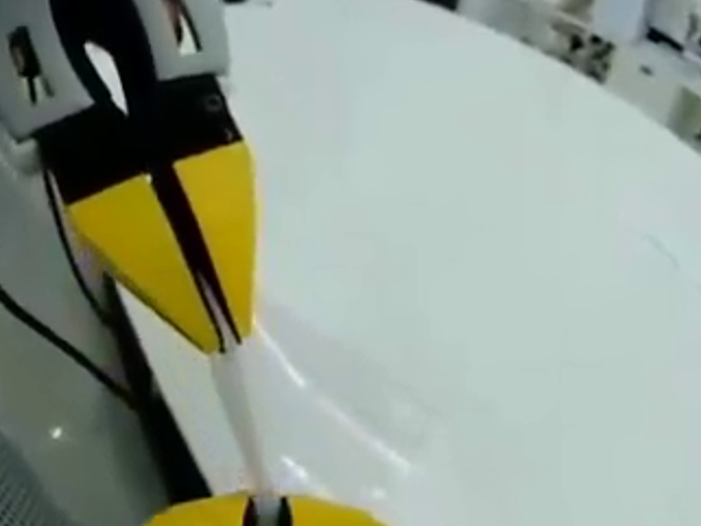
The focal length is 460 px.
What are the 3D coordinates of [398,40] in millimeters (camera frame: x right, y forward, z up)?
(124, 943, 491)

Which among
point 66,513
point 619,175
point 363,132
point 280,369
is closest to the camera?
point 66,513

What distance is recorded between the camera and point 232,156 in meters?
0.11

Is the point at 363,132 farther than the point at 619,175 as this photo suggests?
No

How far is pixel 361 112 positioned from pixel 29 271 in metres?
0.46

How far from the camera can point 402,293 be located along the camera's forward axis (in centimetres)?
37.5

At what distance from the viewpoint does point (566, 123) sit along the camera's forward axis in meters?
0.75

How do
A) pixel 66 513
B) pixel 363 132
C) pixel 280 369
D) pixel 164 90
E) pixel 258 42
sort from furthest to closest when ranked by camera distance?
pixel 258 42, pixel 363 132, pixel 280 369, pixel 66 513, pixel 164 90

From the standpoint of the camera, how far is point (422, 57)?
86.9 cm

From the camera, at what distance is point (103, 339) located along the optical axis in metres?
0.29

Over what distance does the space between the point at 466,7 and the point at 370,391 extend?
270.8 centimetres

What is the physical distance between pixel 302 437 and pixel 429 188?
0.32 m

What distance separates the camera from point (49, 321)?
28.6 centimetres

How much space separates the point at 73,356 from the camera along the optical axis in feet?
0.89

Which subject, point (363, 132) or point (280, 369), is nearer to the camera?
point (280, 369)

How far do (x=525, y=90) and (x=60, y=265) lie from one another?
33.96 inches

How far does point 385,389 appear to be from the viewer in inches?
12.07

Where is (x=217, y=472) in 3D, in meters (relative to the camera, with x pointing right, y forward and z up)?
(-0.074, 0.242, -0.123)

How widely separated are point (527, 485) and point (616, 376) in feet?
0.48

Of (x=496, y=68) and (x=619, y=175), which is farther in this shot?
(x=496, y=68)

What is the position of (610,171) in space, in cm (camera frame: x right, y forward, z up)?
(41.8, 64.1, 14.2)

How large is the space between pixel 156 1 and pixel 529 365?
34.2 cm

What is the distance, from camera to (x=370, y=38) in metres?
0.92
